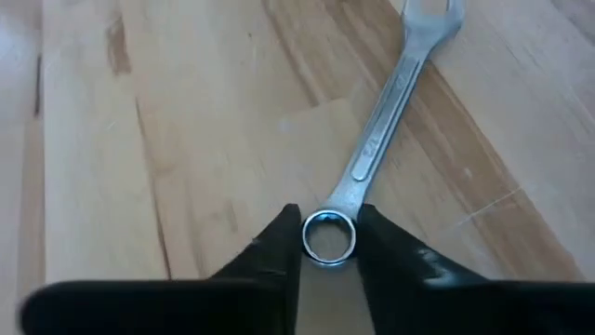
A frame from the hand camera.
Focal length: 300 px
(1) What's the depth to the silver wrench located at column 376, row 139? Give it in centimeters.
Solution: Looks like 11 cm.
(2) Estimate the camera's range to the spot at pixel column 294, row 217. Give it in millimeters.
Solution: Estimated at 92 mm.
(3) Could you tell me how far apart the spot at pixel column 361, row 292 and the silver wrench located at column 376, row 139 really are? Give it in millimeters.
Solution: The distance is about 53 mm.
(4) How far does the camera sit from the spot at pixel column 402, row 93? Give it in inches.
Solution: About 4 in.
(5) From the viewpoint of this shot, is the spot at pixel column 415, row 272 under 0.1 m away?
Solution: yes
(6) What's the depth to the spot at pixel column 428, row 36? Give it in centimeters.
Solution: 12 cm.
